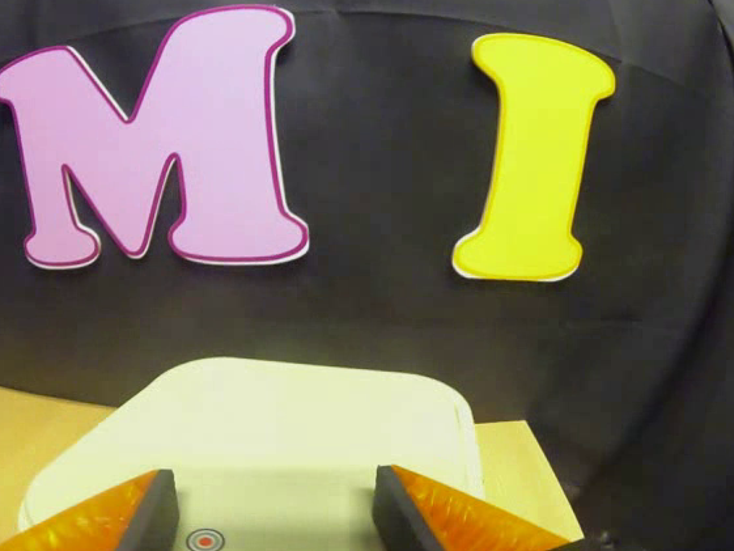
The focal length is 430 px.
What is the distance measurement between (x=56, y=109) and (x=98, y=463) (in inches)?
16.11

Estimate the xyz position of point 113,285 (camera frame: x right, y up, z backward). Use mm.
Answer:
(-298, -11, -433)

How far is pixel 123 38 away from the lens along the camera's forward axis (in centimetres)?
30.6

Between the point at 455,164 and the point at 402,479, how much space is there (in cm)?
33.5

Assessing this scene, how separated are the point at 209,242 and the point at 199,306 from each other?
0.095m

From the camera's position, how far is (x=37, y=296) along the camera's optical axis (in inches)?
17.05

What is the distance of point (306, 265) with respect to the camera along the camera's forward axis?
0.436 m

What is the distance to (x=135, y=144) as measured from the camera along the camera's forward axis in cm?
35.7

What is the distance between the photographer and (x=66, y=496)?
122 mm

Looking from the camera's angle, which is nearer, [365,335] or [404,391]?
[404,391]

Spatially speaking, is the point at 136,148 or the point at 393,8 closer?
the point at 393,8

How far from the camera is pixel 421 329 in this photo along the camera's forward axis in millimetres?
485

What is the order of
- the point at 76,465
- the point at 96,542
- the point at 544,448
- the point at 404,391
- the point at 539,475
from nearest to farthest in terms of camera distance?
the point at 96,542, the point at 76,465, the point at 404,391, the point at 539,475, the point at 544,448

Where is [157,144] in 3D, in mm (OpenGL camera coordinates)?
(-199, 152, -360)

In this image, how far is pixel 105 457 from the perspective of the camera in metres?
0.155

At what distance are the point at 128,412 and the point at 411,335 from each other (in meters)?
0.346

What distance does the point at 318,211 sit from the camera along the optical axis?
0.409 m

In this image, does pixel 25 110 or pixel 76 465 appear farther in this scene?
pixel 25 110

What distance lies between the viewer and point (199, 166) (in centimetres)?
37.6

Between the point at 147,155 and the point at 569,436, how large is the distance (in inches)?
29.52

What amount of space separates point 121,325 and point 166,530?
0.436 m

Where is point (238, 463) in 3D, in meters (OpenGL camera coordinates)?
(-0.055, -0.099, -0.169)

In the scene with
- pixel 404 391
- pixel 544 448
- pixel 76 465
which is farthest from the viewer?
pixel 544 448
